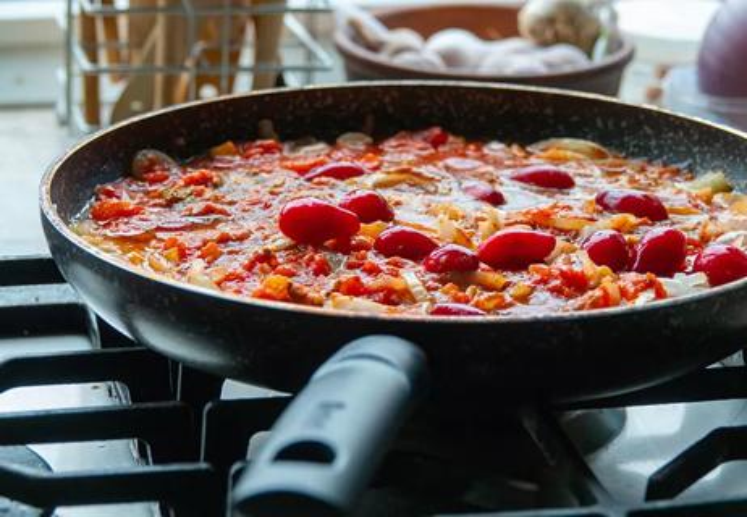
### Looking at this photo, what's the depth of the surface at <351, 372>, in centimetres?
Around 65.3cm

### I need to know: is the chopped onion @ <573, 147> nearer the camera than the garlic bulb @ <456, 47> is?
Yes

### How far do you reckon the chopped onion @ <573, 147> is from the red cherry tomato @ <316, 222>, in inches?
Around 7.3in

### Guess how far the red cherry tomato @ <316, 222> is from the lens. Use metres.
Around 0.809m

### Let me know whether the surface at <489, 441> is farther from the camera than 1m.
No

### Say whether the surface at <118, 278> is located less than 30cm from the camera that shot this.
No

